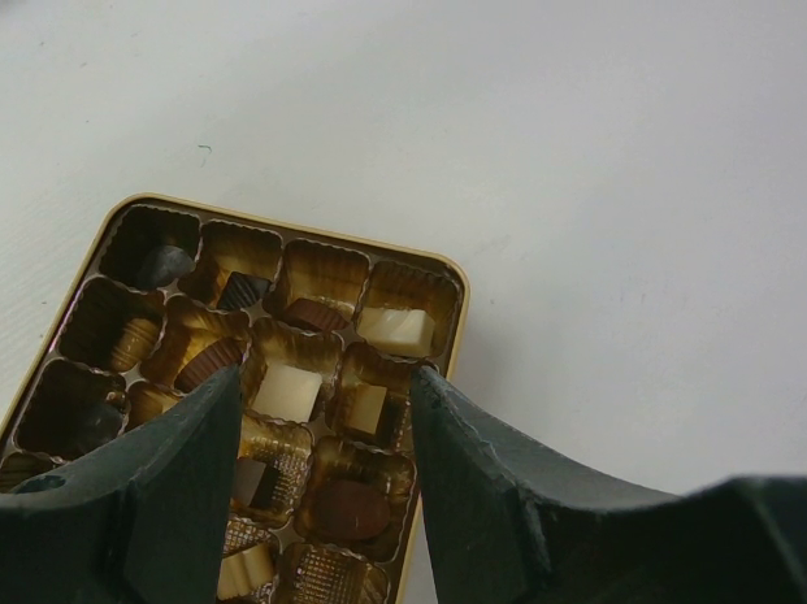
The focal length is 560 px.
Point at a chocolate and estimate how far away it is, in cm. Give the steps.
Location: (224, 353)
Opposite edges: (174, 383), (236, 346)
Apparent size = sqrt((236 - 174)**2 + (383 - 346)**2) = 72 px
Real size ~ 3.4 cm
Depth = focal length * real size / apparent size = 560 * 3.4 / 72 = 26.4 cm
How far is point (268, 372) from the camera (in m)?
0.269
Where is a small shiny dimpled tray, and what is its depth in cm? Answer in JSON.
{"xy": [212, 289], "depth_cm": 28.7}
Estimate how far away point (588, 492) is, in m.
0.067
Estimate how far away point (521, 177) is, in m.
0.334
